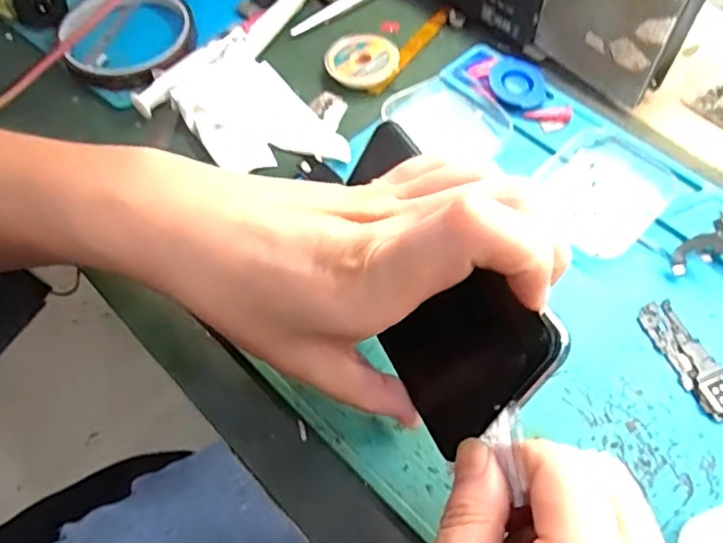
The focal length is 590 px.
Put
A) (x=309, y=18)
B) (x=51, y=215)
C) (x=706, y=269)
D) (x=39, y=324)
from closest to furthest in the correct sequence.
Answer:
(x=51, y=215)
(x=706, y=269)
(x=309, y=18)
(x=39, y=324)

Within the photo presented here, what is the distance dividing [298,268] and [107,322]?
3.564 ft

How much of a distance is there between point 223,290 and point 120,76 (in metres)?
0.241

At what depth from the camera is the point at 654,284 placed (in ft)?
0.964

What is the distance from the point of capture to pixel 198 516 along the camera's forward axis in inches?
16.94

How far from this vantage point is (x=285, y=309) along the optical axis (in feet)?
0.664

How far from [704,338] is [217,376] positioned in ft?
0.776

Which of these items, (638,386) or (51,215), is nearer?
(51,215)

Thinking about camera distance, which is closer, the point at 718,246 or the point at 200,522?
the point at 718,246

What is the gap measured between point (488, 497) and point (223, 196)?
139mm

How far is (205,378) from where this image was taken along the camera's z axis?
28.2 centimetres

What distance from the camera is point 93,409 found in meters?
1.091

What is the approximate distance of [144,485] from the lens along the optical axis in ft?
1.581

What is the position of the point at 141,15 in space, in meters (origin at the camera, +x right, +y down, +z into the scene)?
(-0.146, -0.169, 0.423)

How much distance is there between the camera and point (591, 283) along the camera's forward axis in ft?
0.968

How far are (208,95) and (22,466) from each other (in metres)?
0.951

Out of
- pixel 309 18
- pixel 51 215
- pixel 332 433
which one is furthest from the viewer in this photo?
pixel 309 18

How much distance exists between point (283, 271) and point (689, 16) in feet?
0.838

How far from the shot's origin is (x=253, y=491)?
0.438 meters

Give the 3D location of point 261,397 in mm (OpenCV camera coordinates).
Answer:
(-47, 60, 277)

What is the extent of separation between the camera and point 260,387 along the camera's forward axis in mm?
279

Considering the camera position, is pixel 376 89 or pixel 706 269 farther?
pixel 376 89

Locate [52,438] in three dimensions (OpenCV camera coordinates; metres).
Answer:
(-0.554, 0.304, 1.069)
